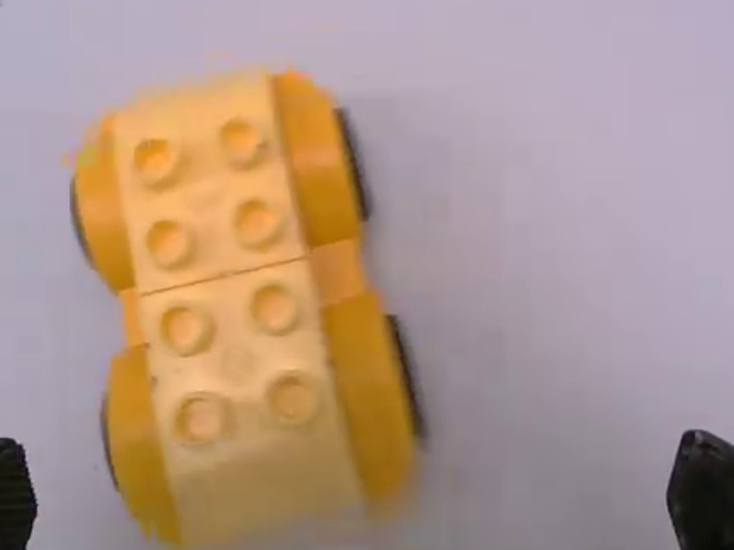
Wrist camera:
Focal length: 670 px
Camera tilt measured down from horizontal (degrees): 80
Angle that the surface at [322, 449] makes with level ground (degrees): 20
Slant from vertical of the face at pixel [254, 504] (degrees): 48
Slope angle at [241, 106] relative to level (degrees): 14
